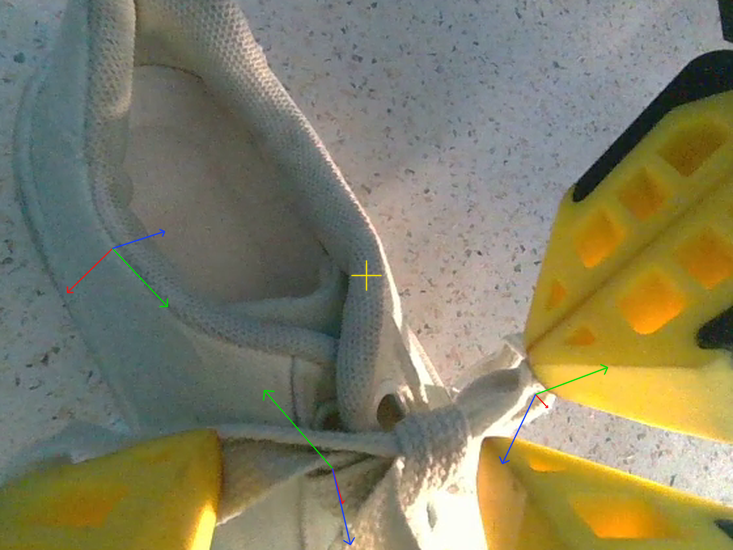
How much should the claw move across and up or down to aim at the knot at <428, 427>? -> You'd go 0.6 in to the right and 0.0 in up.
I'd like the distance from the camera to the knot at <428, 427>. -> Maybe 3.9 in.
